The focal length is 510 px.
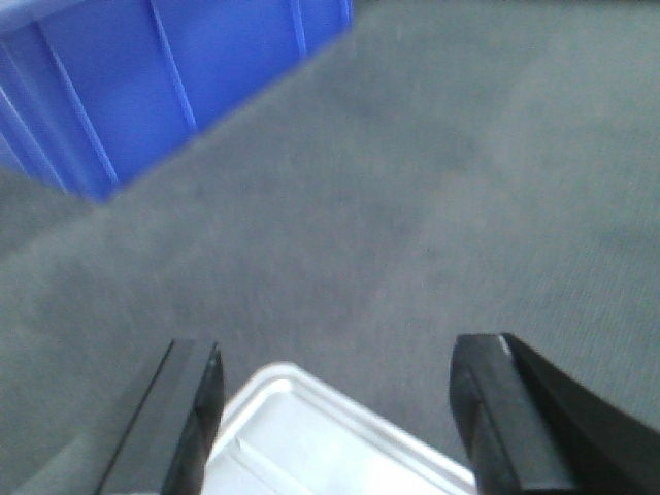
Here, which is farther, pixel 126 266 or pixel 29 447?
pixel 126 266

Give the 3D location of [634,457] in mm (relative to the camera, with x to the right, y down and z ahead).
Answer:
(37, 28, 63)

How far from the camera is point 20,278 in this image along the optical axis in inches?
15.95

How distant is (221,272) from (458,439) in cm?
19.9

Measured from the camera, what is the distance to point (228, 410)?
27.4cm

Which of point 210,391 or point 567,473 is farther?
point 210,391

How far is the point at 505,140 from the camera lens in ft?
1.448

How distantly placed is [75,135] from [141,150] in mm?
64

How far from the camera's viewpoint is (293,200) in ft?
1.399

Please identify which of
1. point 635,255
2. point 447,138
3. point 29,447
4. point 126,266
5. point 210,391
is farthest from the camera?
point 447,138

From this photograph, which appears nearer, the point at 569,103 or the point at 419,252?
the point at 419,252

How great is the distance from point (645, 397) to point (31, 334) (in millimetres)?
373

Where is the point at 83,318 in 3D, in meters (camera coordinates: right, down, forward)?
(-0.172, 0.062, 0.359)

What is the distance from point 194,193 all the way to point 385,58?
0.996 feet

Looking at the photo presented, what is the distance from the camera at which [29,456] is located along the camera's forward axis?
28.3 cm

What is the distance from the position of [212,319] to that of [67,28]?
0.256 m

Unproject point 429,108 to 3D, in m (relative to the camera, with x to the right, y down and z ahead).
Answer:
(0.099, -0.120, 0.508)

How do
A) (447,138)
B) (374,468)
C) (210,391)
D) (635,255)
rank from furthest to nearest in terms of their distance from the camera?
(447,138) > (635,255) > (374,468) > (210,391)

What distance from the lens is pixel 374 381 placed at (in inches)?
11.15

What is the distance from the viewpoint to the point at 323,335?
312mm

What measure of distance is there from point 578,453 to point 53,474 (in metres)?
0.071

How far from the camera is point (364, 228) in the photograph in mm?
383

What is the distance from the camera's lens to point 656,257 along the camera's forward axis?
0.315m
